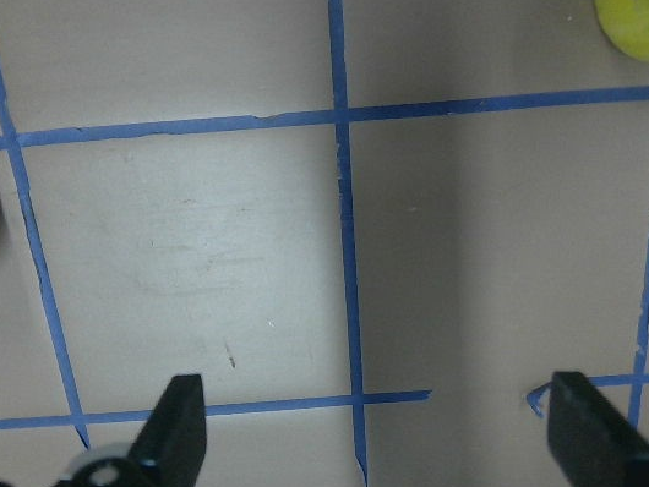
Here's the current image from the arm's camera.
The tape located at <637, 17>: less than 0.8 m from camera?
yes

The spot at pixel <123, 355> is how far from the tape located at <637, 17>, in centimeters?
44.6

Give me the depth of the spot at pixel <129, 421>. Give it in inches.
19.4

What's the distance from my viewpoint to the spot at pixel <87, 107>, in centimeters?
41.1

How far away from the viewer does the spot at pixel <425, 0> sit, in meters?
0.389

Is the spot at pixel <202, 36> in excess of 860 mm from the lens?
no

